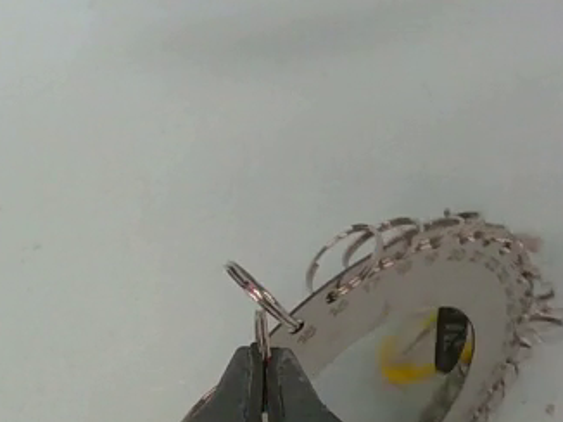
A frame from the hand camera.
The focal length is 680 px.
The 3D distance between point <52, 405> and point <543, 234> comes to 21.1 centimeters.
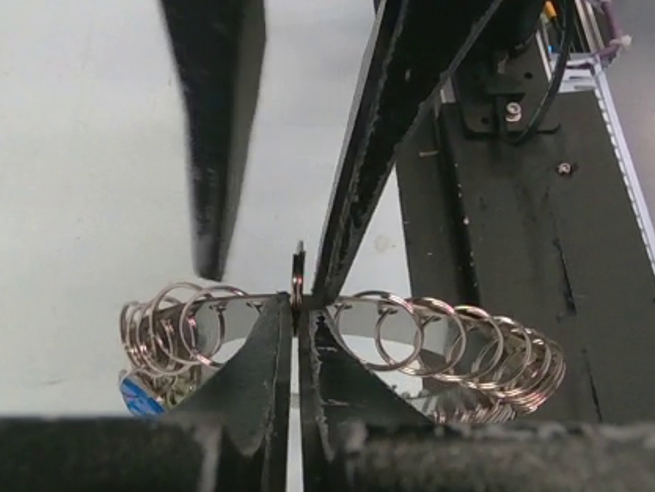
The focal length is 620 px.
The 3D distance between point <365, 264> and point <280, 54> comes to 18.8 centimeters.
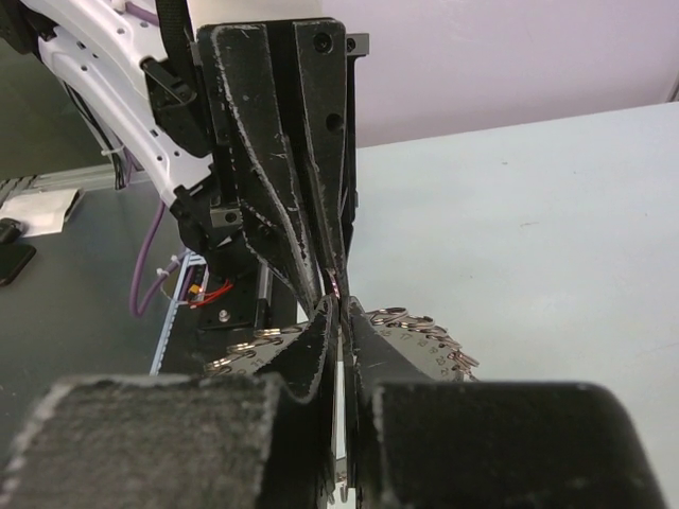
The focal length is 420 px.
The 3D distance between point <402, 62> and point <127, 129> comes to 45.2 centimeters.
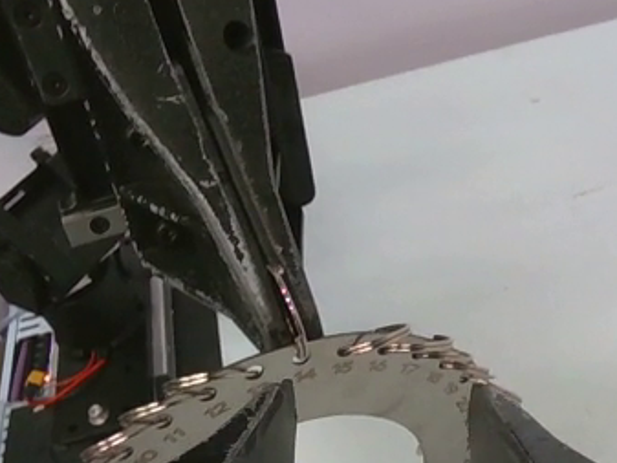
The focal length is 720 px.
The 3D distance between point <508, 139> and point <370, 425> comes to 31.3 centimeters.
